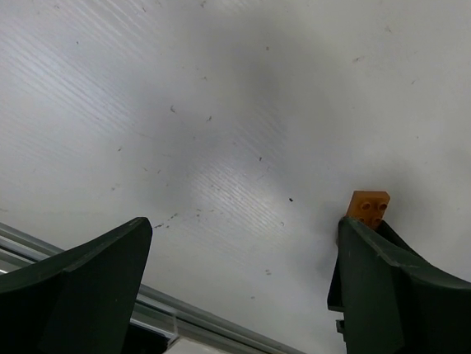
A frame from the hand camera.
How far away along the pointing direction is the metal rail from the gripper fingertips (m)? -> about 0.047m
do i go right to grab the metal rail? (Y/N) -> N
